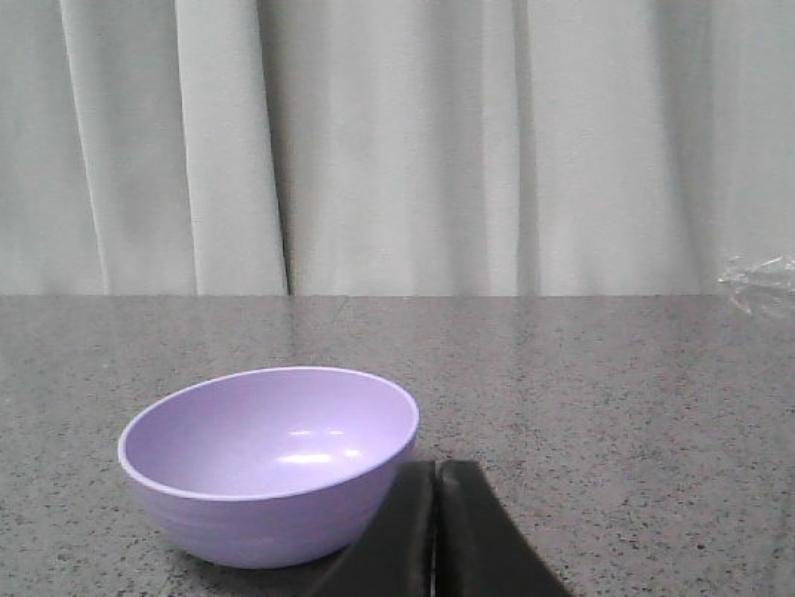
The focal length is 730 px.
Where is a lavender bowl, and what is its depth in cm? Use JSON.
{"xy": [259, 467], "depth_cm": 37.5}
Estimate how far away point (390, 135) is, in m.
0.71
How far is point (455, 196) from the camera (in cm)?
72.0
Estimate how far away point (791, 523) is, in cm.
35.4
